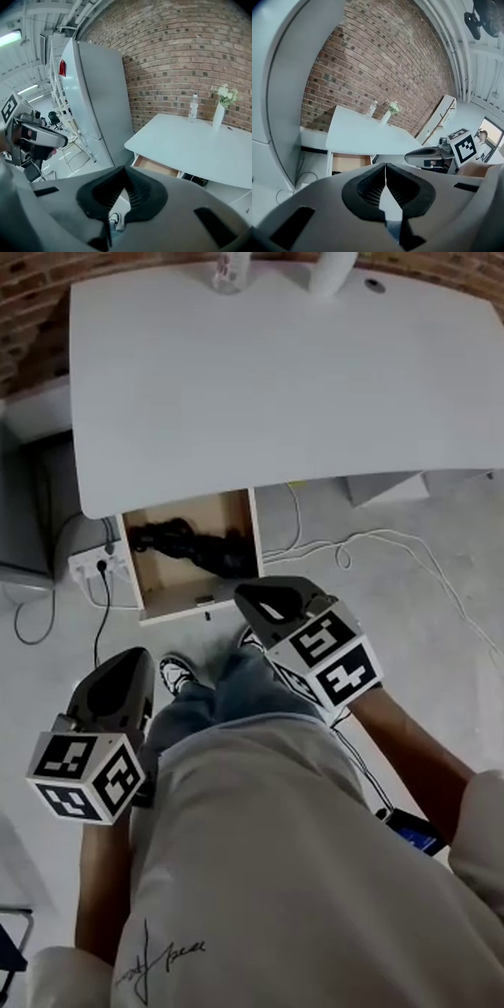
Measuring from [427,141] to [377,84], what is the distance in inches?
60.12

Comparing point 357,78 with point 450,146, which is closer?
point 450,146

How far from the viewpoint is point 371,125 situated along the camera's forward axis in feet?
2.587

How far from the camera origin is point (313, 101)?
2.081 feet

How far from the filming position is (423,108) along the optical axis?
1343mm

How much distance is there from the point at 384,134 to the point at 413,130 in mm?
1107

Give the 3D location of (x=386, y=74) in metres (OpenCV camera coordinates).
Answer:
(0.096, -0.588, 0.768)

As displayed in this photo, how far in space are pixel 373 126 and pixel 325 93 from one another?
0.587 metres

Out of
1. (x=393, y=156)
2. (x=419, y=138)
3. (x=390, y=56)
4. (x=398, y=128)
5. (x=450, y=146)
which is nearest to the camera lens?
(x=450, y=146)

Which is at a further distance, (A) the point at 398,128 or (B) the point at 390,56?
(A) the point at 398,128

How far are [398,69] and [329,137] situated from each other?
97.8 cm

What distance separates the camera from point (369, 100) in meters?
0.877

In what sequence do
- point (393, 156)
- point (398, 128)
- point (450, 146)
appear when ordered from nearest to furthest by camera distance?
point (450, 146), point (393, 156), point (398, 128)

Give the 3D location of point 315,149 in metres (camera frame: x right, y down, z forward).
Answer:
(-0.852, 0.316, 0.851)

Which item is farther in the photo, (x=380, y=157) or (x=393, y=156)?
(x=380, y=157)

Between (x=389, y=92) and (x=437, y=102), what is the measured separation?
4.350 feet

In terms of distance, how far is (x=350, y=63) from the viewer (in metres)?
0.582

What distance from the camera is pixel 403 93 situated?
985 mm

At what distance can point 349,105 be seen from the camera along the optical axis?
2.675 ft

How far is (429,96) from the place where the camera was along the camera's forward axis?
1.222 meters

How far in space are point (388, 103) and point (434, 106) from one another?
1.209m

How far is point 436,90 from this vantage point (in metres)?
1.208

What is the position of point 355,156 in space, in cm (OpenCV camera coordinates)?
(-18.3, 24.5, 57.7)
